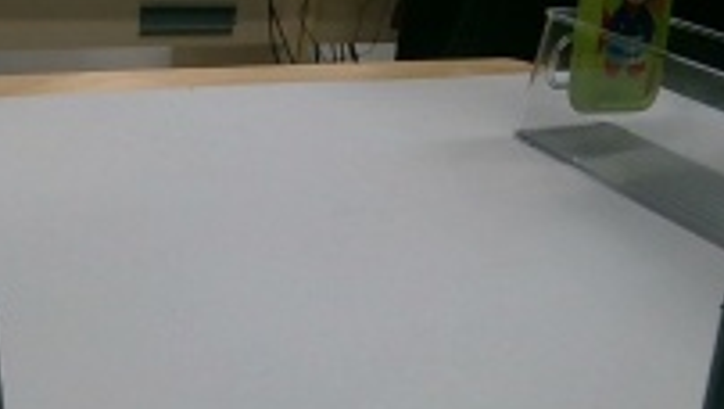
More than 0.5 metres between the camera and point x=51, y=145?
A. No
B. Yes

A.

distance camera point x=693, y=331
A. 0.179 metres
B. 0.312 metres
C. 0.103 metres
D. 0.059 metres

B.

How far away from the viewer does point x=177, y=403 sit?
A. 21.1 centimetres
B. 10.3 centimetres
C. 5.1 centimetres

A.

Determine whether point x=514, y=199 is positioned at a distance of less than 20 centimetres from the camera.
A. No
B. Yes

A.

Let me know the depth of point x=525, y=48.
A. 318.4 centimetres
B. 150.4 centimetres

B.

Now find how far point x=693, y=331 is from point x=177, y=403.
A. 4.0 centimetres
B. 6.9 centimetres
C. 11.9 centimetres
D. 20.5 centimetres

D.

